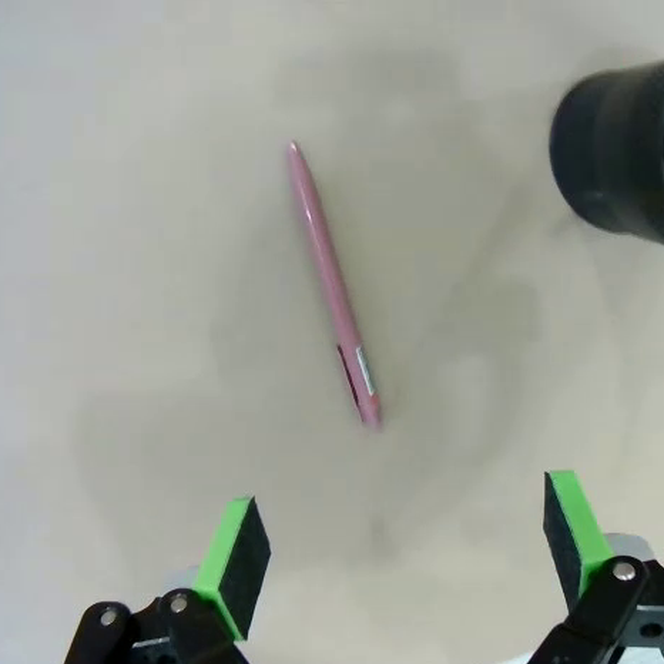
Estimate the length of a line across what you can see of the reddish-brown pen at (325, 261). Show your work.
Real size ≈ 14.4 cm
Endpoints: (291, 143), (373, 426)
Size in the image = sqrt((373 - 291)^2 + (426 - 143)^2) = 295 px
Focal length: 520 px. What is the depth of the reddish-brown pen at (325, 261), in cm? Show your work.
Distance = focal length * real size / size in the image = 520 * 14.4 / 295 = 25.4 cm
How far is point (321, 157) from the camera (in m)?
0.221
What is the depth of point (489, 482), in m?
0.286
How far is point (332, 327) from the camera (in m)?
0.249
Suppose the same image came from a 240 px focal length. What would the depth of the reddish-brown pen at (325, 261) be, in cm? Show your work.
Distance = focal length * real size / size in the image = 240 * 14.4 / 295 = 11.7 cm
